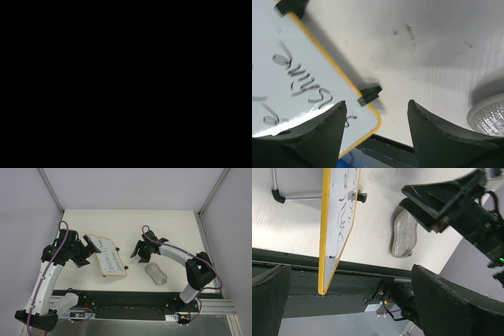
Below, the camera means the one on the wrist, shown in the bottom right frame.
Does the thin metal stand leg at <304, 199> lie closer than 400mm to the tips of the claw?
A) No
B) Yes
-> B
